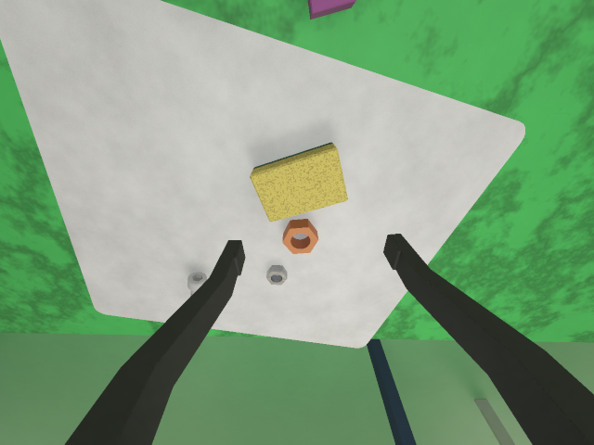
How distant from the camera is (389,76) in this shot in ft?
0.635

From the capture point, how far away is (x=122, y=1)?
0.166 metres

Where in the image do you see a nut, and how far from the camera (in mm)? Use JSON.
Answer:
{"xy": [300, 243], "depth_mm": 278}

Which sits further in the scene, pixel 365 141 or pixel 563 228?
pixel 563 228

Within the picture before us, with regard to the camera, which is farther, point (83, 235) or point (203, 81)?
point (83, 235)

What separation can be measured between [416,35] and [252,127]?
15.9 cm

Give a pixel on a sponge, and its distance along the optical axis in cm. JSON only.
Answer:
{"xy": [300, 183], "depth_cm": 21.6}

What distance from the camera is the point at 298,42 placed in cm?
18.0

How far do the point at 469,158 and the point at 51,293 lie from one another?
60.3 centimetres

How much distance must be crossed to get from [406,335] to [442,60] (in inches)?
16.68

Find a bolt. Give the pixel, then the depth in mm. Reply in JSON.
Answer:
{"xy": [196, 281], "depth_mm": 297}

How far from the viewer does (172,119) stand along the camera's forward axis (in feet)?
0.684

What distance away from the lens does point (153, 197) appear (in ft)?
0.825

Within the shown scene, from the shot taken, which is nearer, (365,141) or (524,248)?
(365,141)

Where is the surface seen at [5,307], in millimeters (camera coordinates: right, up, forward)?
(-473, -138, 348)

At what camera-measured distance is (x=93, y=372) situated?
5.799ft

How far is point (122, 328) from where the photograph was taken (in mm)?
382

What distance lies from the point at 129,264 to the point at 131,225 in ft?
0.233

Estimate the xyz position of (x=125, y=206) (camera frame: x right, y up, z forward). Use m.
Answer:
(-0.204, 0.019, 0.257)

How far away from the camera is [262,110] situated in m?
0.206
